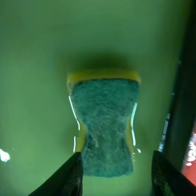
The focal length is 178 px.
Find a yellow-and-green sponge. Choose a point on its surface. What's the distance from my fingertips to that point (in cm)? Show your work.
Where the fingertips would meet: at (116, 161), depth ≈ 9.5 cm
Yellow-and-green sponge: at (106, 125), depth ≈ 14.0 cm
Forward = object depth - fingertip depth = 14.0 - 9.5 = 4.5 cm
Right of the fingertips ≈ -0.9 cm
Down from the fingertips ≈ -1.2 cm
Distance = √(forward² + right² + down²) = √(4.5² + (-0.9)² + (-1.2)²) = 4.7 cm
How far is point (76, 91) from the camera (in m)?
0.129
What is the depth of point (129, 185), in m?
0.200
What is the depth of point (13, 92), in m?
0.150
